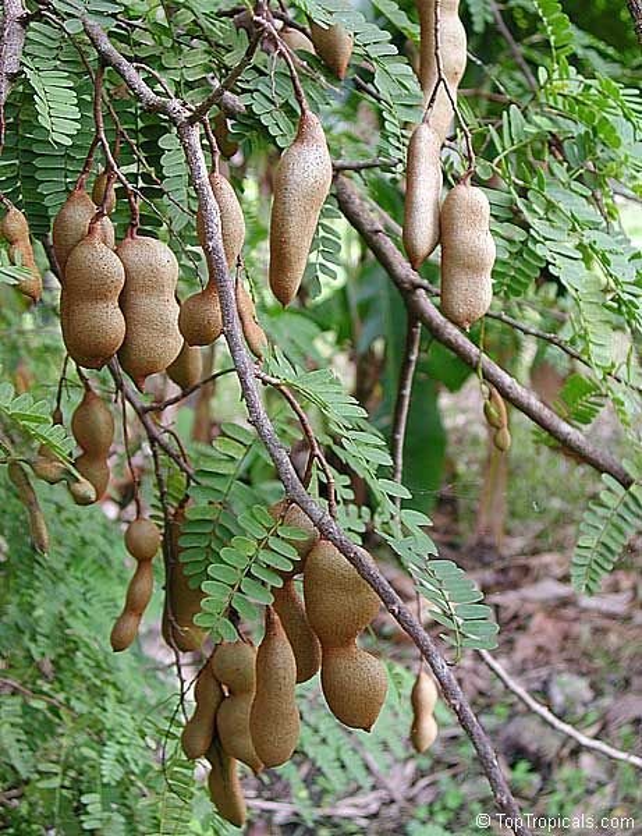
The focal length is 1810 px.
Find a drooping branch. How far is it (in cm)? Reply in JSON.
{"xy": [268, 425], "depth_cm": 81.3}
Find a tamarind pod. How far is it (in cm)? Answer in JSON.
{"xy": [297, 205], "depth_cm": 91.0}
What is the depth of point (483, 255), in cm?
95.7
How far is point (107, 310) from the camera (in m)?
0.90
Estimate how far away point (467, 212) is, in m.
0.97
